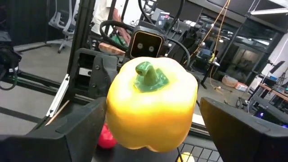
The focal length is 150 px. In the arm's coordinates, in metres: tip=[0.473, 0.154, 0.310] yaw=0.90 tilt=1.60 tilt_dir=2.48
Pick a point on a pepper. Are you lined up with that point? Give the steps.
Pepper: pixel (151, 102)
Where the gripper would land if lowered straight down: (157, 104)
Offset right in the image ≈ -0.007 m
Offset up in the image ≈ -0.009 m
Image right, in the arm's axes = (cos(yaw), sin(yaw)) = (cos(0.90), sin(0.90)) = (0.622, 0.783)
Image up, in the arm's axes = (-sin(yaw), cos(yaw)) = (-0.783, 0.622)
Move = offset right * image right + offset up * image up = -0.007 * (0.622, 0.783) + (-0.009) * (-0.783, 0.622) = (0.003, -0.011) m
New position = tip + move = (0.473, 0.154) + (0.003, -0.011) = (0.476, 0.143) m
Length of the move = sqrt(0.003^2 + (-0.011)^2) = 0.011 m
Lined up (within 0.02 m)? 0.011 < 0.02, so yes
